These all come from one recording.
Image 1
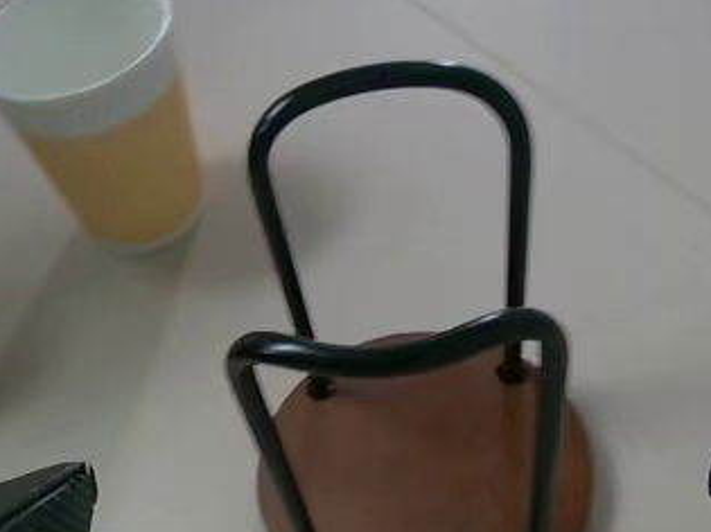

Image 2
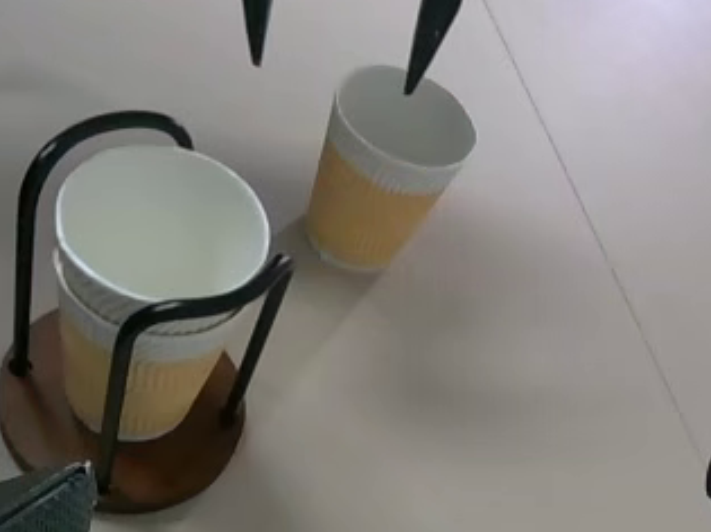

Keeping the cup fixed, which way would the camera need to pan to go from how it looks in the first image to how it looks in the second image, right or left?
left
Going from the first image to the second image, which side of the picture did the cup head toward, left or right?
right
